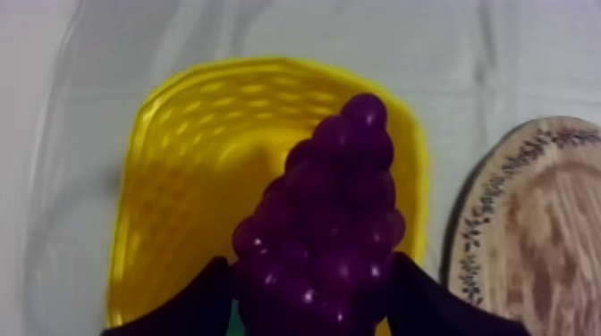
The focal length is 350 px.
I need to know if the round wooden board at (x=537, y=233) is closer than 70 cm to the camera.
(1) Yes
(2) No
(1)

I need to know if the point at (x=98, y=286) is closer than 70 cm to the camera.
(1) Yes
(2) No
(1)

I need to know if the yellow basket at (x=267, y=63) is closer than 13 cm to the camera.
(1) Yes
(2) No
(2)

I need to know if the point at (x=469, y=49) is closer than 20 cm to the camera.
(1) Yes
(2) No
(2)

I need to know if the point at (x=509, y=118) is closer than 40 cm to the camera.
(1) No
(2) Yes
(2)

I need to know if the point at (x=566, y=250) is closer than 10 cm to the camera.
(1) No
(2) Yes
(1)

